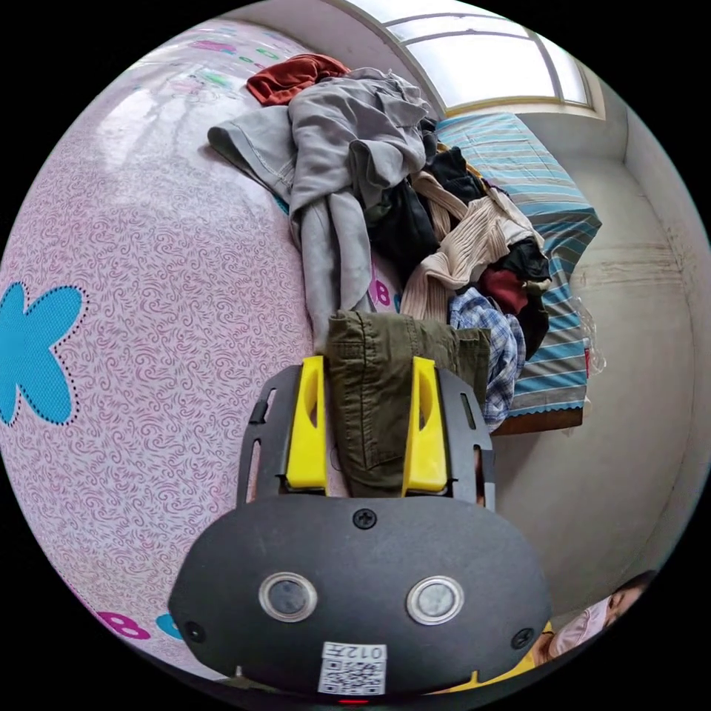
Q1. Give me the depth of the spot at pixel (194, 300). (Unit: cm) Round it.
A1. 11

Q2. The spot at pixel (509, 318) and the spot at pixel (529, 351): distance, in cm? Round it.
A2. 41

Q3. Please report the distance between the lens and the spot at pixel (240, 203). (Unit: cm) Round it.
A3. 13

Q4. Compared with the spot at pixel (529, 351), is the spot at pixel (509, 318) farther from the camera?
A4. No.

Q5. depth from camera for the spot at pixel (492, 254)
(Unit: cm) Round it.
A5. 48

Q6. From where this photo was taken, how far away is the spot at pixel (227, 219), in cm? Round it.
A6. 13

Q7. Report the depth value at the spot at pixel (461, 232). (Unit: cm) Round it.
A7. 46

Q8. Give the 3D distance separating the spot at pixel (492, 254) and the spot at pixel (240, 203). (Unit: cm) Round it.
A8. 62

